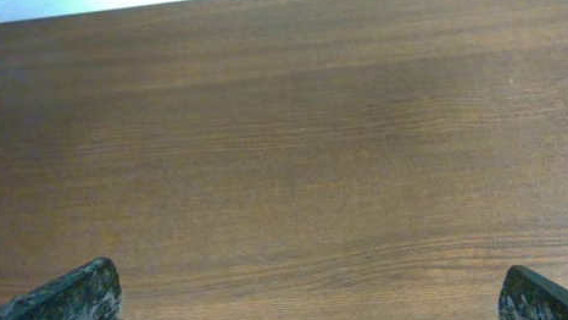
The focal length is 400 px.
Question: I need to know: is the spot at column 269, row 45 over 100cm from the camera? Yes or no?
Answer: no

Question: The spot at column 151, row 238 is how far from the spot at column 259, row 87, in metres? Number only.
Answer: 0.231

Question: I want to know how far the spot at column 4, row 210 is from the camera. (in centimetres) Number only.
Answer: 53.3

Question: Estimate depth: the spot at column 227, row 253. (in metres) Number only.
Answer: 0.467

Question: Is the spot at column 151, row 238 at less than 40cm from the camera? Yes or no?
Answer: no

